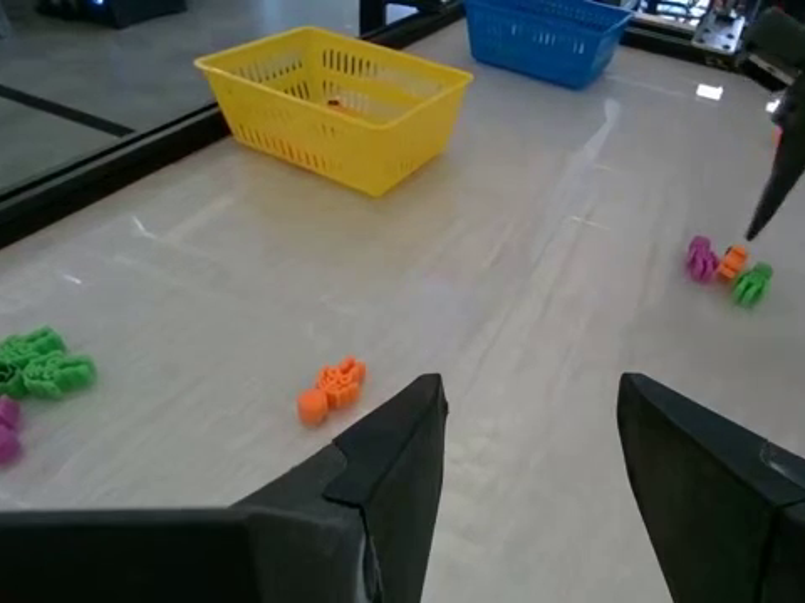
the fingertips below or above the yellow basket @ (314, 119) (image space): below
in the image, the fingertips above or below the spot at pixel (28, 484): above
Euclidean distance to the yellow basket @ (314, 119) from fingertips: 289mm
